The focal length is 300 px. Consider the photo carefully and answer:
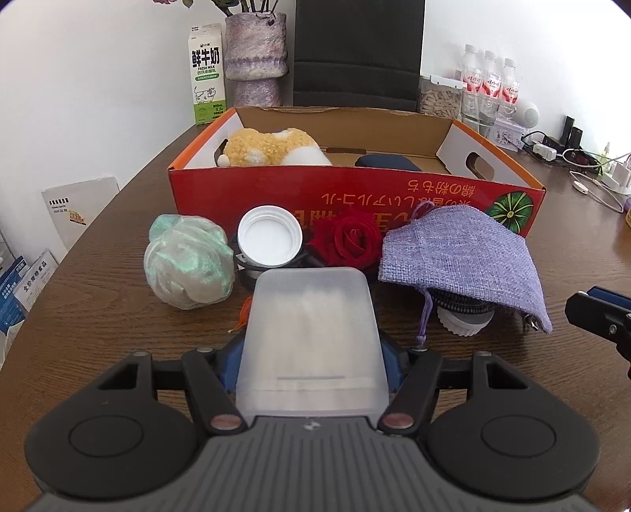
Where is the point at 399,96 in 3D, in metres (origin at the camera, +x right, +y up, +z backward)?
(0.178, 0.345, -0.520)

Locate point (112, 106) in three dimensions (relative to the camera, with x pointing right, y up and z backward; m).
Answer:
(-0.566, 0.445, -0.599)

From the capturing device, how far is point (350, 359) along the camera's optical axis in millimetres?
115

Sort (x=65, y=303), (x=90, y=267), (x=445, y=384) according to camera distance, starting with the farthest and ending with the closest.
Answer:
(x=90, y=267)
(x=65, y=303)
(x=445, y=384)

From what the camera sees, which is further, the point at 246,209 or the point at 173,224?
the point at 246,209

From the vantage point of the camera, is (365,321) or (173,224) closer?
(365,321)

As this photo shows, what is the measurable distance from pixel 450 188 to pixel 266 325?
173 mm

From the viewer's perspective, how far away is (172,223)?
0.178 m

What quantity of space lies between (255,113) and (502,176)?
0.332 m

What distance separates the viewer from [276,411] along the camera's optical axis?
9.7 cm

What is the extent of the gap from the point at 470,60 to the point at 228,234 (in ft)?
2.260

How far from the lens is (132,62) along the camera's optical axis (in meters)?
0.525

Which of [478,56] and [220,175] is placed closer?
[220,175]

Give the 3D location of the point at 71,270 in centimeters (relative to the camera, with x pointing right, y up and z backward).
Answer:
(-23.8, -0.7, -21.9)

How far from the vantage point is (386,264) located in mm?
157

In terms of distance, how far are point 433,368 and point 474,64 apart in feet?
2.444

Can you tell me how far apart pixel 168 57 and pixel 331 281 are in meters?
0.748

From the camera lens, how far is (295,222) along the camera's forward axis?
0.631ft

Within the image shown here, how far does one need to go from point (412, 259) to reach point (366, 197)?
76mm

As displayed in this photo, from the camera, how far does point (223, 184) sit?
0.671 ft

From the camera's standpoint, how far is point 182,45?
0.518m

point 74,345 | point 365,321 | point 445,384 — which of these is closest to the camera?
point 445,384

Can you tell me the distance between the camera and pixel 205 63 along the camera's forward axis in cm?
48.6
